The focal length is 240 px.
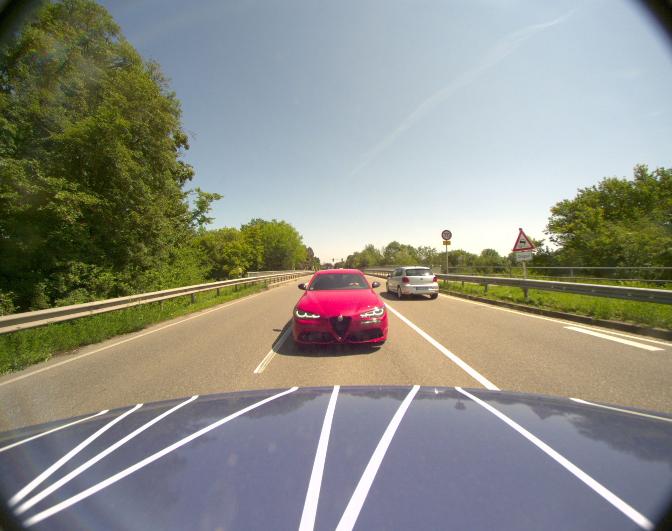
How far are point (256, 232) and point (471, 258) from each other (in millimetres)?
66267

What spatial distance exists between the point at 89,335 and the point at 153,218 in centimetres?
580

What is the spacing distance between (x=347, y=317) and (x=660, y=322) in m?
6.92

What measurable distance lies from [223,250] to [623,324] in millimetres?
64246

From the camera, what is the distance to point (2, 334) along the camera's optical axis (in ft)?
13.0

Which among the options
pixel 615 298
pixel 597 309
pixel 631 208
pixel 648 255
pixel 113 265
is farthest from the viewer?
pixel 631 208

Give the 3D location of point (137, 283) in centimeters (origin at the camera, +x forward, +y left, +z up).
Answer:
(939, 795, -60)

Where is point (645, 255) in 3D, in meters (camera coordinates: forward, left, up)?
(14.73, -19.24, 0.81)

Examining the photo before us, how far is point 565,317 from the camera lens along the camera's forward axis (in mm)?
6343

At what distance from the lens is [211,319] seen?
7968 millimetres

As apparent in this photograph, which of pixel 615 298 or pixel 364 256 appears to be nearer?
pixel 615 298

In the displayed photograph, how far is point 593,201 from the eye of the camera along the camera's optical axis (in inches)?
863

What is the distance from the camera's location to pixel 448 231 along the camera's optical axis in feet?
43.7

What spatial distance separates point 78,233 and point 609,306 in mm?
16366

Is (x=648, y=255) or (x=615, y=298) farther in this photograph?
(x=648, y=255)

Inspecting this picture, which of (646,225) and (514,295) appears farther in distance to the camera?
(646,225)

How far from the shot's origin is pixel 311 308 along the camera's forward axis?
4.46 m

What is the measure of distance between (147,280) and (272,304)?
5.08 m

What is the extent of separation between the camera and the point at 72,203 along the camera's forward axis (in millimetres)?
6416

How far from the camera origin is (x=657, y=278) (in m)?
14.0

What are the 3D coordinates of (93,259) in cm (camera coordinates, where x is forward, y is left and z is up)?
(902, 932, 31)

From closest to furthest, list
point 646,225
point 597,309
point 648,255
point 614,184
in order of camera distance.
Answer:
point 597,309, point 648,255, point 646,225, point 614,184

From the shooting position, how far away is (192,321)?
771cm
